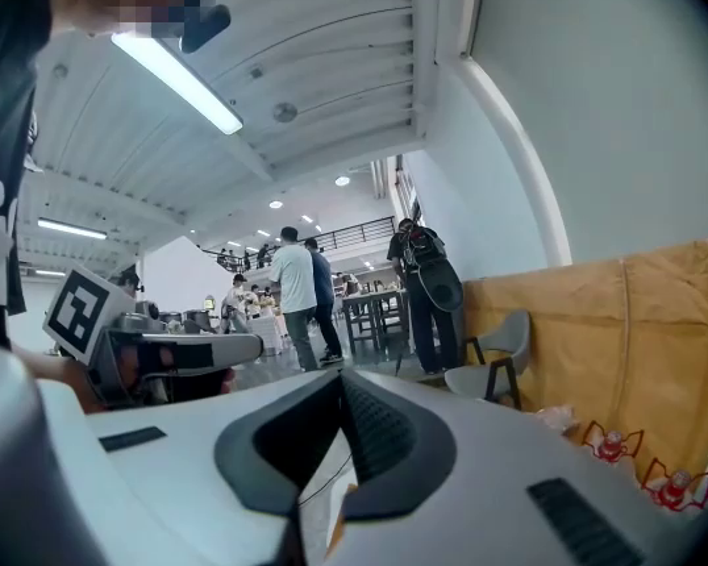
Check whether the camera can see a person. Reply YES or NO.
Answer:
YES
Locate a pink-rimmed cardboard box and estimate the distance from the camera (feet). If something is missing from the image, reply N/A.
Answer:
N/A
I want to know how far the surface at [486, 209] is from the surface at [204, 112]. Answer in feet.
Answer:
7.2 feet
